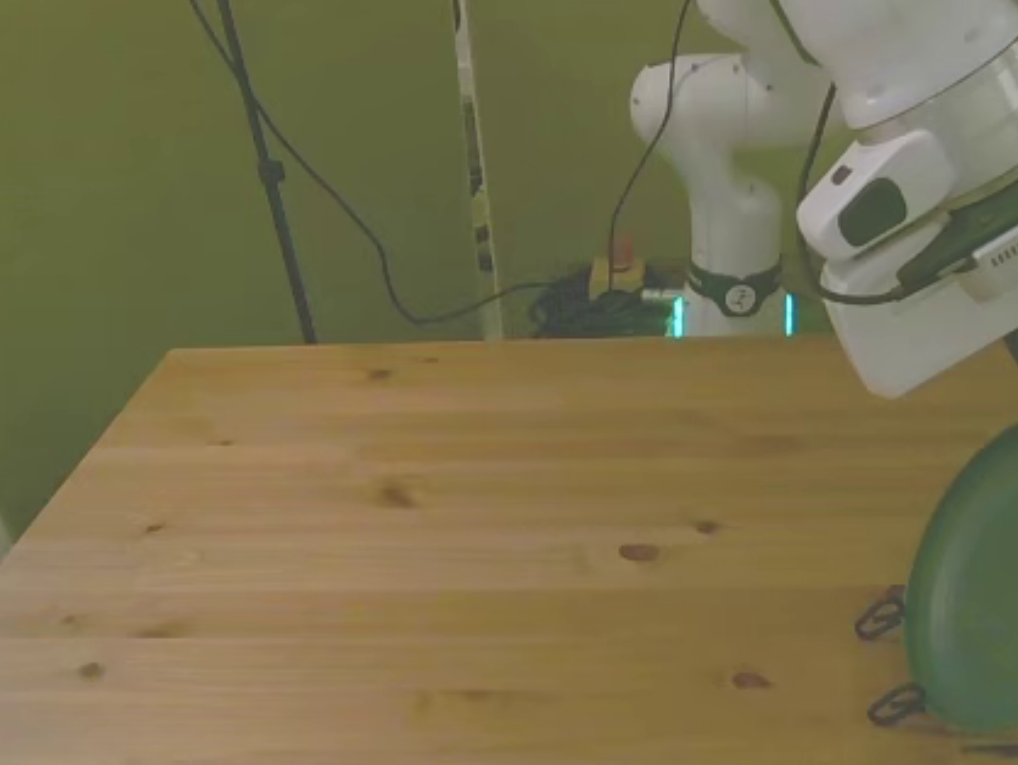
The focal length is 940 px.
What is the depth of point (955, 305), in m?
0.454
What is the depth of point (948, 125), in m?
0.402
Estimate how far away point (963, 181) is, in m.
0.412
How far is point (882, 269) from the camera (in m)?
0.445
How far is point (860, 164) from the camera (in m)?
0.440
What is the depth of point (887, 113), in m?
0.412
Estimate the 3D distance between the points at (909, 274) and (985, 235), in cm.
3.8
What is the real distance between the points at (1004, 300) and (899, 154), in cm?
9.5
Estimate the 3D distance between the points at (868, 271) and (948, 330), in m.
0.054
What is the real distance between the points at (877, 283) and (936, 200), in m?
0.049
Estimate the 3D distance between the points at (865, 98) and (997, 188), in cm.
7.2
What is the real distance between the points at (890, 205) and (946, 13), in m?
0.081
